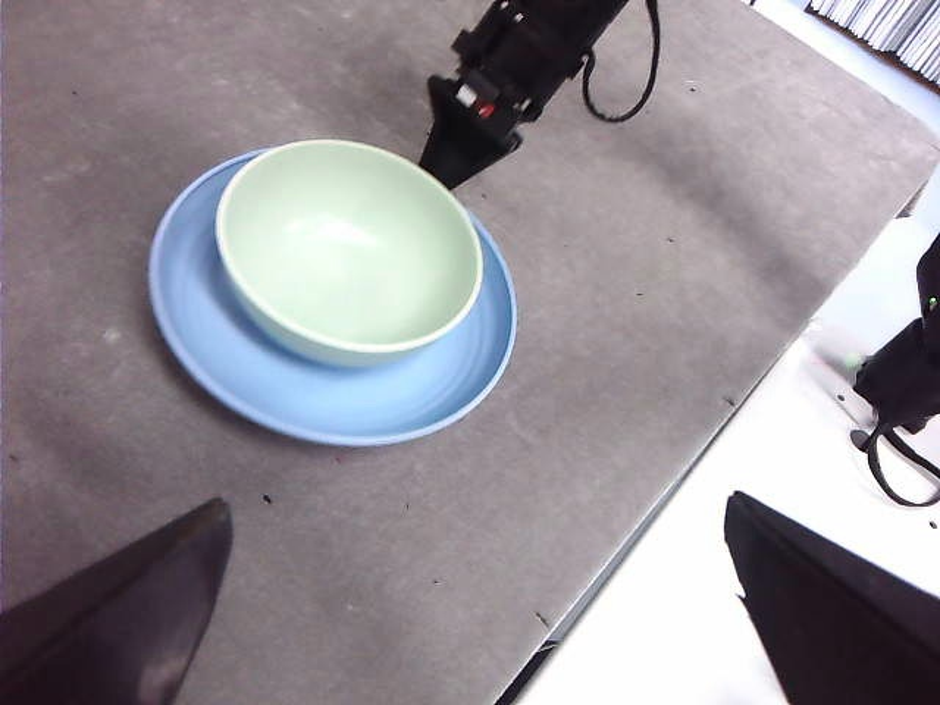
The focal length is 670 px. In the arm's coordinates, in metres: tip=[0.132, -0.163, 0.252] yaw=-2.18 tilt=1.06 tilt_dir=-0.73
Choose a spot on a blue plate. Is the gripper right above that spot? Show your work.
Blue plate: pixel (403, 400)
Going straight down, the gripper lands: below the image
Offset right in the image ≈ -0.001 m
Offset up in the image ≈ 0.175 m
Image right, in the arm's axes = (cos(yaw), sin(yaw)) = (cos(-2.18), sin(-2.18)) = (-0.572, -0.820)
Image up, in the arm's axes = (-sin(yaw), cos(yaw)) = (0.820, -0.572)
Move = offset right × image right + offset up × image up = -0.001 × (-0.572, -0.820) + 0.175 × (0.820, -0.572) = (0.144, -0.099) m
New position = tip + move = (0.132, -0.163) + (0.144, -0.099) = (0.276, -0.262) m
Distance to move = √(0.144² + (-0.099)²) = 0.175 m
Lined up (within 0.02 m)? 0.175 ≥ 0.02, so no
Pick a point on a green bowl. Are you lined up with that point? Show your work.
Green bowl: pixel (350, 253)
Going straight down, the gripper lands: below the image
Offset right in the image ≈ -0.045 m
Offset up in the image ≈ 0.267 m
Image right, in the arm's axes = (cos(yaw), sin(yaw)) = (cos(-2.18), sin(-2.18)) = (-0.572, -0.820)
Image up, in the arm's axes = (-sin(yaw), cos(yaw)) = (0.820, -0.572)
Move = offset right × image right + offset up × image up = -0.045 × (-0.572, -0.820) + 0.267 × (0.820, -0.572) = (0.245, -0.116) m
New position = tip + move = (0.132, -0.163) + (0.245, -0.116) = (0.377, -0.279) m
Distance to move = √(0.245² + (-0.116)²) = 0.271 m
Lined up (within 0.02 m)? 0.271 ≥ 0.02, so no
